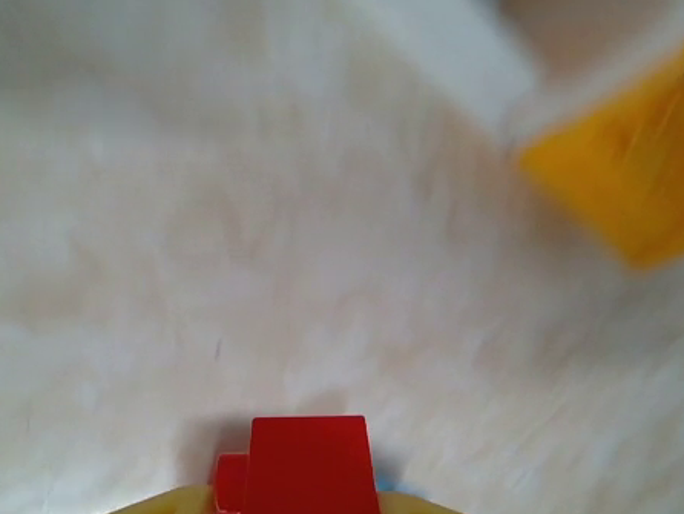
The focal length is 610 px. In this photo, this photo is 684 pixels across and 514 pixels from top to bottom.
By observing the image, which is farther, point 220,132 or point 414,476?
point 414,476

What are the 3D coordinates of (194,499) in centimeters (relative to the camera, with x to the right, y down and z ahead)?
(-2.1, 3.4, 8.1)

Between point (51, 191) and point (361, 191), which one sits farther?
point (361, 191)

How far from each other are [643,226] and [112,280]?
0.235m

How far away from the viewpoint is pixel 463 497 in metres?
0.307

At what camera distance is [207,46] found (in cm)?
19.4

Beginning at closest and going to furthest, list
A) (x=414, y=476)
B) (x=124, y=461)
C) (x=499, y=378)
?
(x=124, y=461) → (x=414, y=476) → (x=499, y=378)

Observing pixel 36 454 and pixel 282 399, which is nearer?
pixel 36 454

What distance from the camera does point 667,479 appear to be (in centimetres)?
44.4

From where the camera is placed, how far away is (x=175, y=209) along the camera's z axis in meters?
0.194

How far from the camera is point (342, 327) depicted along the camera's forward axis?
0.797 feet

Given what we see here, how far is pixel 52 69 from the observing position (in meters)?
0.167

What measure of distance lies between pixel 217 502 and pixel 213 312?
125mm

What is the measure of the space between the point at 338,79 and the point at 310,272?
0.071 m

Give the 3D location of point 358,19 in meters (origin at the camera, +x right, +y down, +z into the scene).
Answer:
(0.005, -0.086, 0.227)

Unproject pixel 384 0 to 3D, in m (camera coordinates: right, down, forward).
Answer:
(0.012, -0.078, 0.191)

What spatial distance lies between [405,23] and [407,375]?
5.70 inches

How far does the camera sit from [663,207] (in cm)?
29.8

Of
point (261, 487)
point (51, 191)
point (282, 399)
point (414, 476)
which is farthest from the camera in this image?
point (414, 476)

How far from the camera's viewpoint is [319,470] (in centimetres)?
8.8

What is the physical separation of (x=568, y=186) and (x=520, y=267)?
56 millimetres

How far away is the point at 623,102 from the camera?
0.227 meters

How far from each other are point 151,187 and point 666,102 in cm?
25.9
